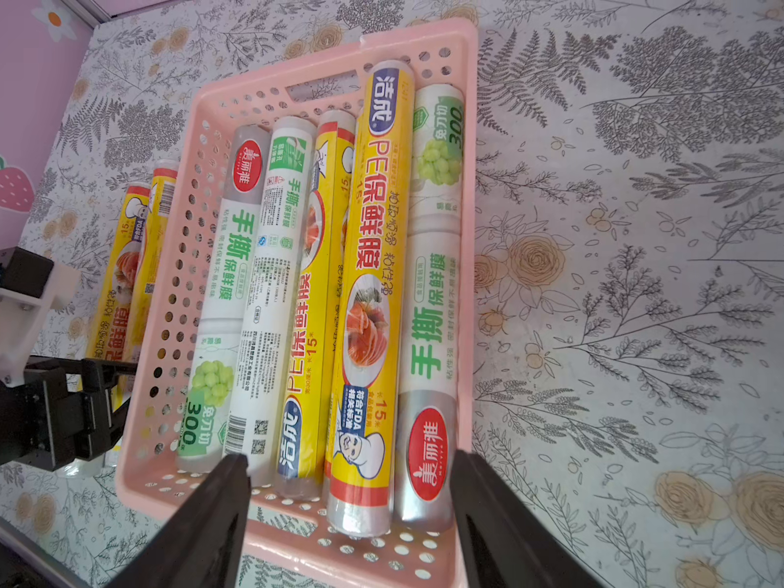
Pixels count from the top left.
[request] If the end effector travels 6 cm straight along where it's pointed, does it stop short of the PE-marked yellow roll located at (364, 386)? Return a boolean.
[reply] True
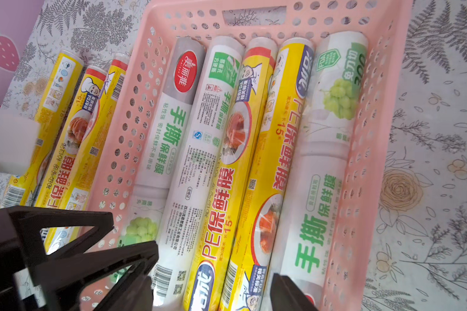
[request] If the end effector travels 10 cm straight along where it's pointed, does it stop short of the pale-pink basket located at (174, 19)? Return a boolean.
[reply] True
